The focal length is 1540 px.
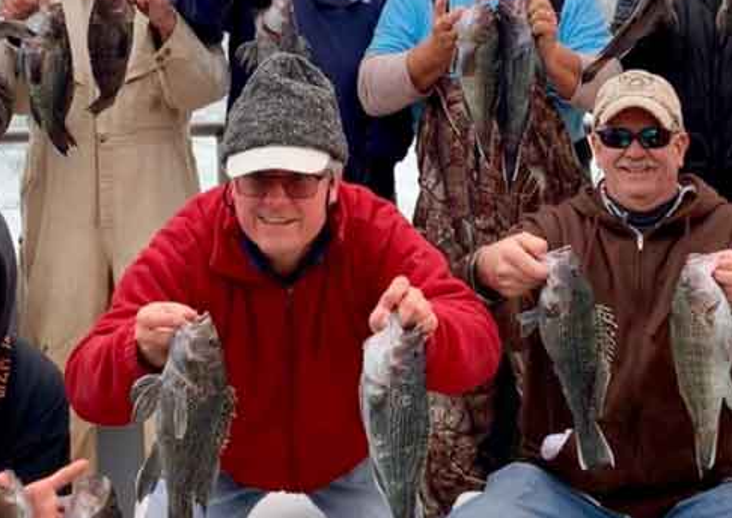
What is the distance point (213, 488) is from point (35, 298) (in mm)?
1463

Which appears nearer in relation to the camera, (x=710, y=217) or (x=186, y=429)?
(x=186, y=429)

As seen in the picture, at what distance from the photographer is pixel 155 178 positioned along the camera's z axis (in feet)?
14.9

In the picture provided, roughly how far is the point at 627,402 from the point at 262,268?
2.87ft

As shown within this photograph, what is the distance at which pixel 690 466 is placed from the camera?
3457 mm

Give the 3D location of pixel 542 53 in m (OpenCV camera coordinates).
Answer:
(0.46, -0.53, 4.00)

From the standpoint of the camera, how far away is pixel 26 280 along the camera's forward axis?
4.60 m

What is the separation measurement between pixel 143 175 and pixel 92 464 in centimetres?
95

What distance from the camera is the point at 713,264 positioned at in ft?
10.3

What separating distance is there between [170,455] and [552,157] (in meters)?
1.71

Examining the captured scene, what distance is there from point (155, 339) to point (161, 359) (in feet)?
0.21

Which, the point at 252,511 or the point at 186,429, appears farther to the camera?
the point at 252,511

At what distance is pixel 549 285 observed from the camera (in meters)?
3.10

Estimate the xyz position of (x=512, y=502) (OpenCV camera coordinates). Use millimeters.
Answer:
(329, 545, 3443)

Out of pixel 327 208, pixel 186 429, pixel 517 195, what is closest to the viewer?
pixel 186 429

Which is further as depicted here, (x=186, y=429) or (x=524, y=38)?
(x=524, y=38)

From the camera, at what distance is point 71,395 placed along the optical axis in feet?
10.8

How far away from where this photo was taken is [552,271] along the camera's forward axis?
122 inches

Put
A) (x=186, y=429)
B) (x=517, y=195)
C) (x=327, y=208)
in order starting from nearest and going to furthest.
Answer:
(x=186, y=429) → (x=327, y=208) → (x=517, y=195)

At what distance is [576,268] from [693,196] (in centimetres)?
60

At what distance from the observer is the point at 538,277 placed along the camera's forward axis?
323 centimetres

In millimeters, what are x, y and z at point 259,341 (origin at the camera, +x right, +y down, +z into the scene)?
(-238, 184, 3453)

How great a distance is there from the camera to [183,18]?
14.3 ft
